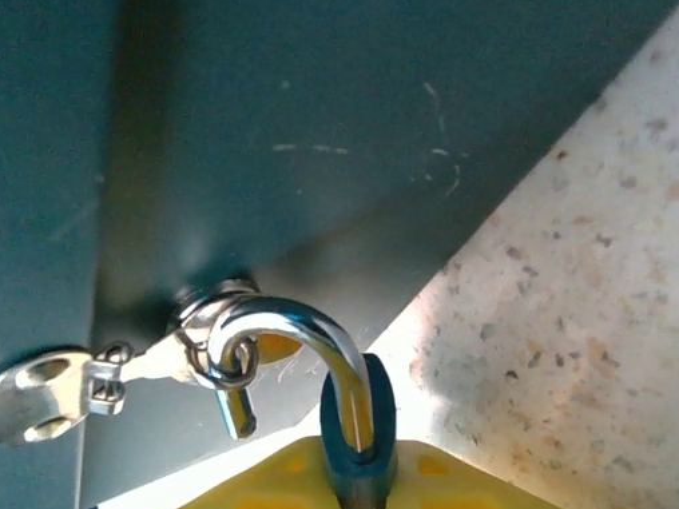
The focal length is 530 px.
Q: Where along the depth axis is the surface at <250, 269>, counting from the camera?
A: 7.0 centimetres
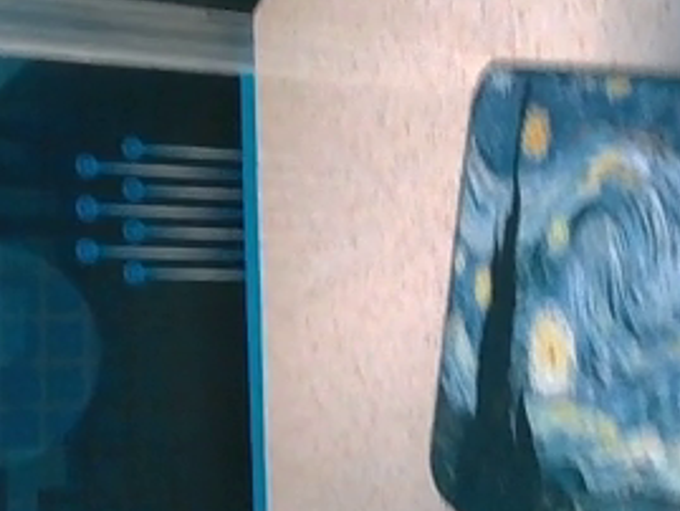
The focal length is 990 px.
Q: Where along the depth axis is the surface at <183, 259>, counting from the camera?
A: 86.9 centimetres
